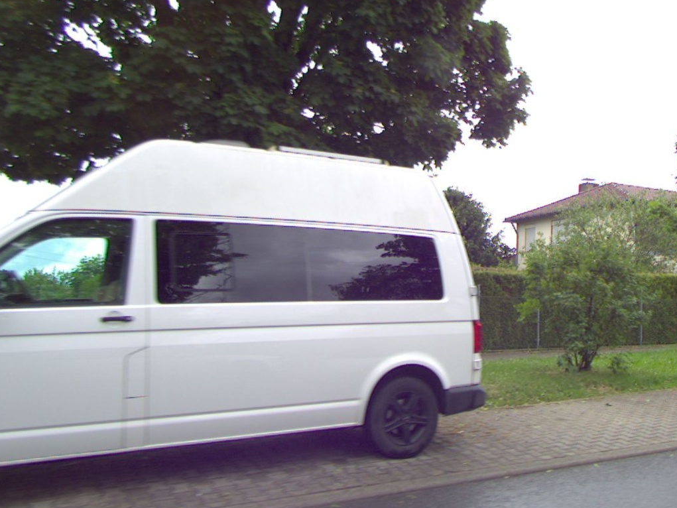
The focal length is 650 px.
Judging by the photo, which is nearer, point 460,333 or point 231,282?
point 231,282

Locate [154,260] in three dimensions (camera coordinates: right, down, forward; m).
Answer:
(-1.26, 0.05, 4.72)

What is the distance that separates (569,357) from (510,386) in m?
2.58

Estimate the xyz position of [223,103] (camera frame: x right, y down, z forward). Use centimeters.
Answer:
(-107, -137, 645)

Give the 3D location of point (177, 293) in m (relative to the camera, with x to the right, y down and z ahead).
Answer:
(-1.11, 0.27, 4.70)

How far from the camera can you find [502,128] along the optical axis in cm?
934

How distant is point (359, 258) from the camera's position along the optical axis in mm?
5376

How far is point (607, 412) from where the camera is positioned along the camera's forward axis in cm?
713

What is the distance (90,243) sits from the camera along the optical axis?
5445 millimetres

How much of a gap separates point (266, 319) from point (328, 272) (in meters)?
0.67

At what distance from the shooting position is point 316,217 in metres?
5.29

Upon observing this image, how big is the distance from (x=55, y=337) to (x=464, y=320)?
3.18 metres

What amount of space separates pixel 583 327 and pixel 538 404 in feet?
11.5

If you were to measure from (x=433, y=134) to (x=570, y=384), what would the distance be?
13.3 feet

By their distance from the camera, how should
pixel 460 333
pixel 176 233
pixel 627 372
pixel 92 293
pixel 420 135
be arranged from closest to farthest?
pixel 176 233 < pixel 92 293 < pixel 460 333 < pixel 420 135 < pixel 627 372

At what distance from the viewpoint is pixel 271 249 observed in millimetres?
5131

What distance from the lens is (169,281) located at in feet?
15.5

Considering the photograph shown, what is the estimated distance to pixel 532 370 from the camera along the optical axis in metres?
10.5

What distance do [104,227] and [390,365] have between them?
96.5 inches

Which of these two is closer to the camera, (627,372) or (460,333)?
(460,333)

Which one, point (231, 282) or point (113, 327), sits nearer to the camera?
point (113, 327)

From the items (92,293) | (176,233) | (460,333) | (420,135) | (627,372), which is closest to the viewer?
(176,233)

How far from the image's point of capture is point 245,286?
4995 millimetres
